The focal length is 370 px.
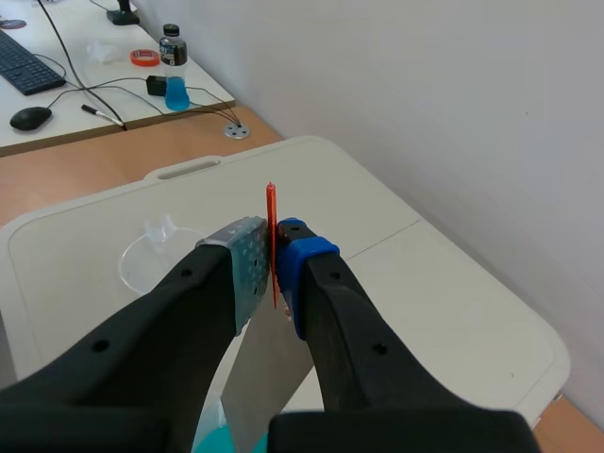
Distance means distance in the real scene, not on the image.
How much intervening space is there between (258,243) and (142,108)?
107.5 cm

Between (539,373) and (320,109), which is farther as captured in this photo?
(320,109)

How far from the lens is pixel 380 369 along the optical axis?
0.201 ft

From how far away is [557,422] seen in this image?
22.35 inches

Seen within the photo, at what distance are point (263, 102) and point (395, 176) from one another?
501 mm

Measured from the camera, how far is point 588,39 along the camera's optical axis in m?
0.455

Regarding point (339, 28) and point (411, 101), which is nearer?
point (411, 101)

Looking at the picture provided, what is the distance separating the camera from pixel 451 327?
45.8cm

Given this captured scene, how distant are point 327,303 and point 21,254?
0.487 metres

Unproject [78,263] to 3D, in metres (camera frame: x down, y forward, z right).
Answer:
(0.047, 0.434, -0.271)

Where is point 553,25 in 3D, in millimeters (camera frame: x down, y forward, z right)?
(-262, 478, 323)

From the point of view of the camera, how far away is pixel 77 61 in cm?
115.6

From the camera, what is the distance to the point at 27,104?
3.165 feet

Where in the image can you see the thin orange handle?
(272,243)

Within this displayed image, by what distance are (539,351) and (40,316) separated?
57.6cm

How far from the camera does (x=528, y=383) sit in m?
0.421

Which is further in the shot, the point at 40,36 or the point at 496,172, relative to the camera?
the point at 40,36

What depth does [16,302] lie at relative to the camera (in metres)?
0.389
